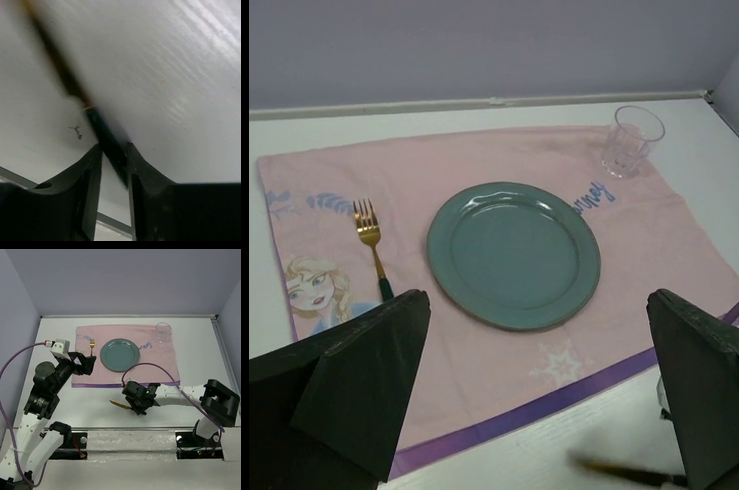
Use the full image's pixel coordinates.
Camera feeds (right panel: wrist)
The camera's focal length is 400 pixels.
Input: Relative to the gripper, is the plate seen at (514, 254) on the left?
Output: Yes
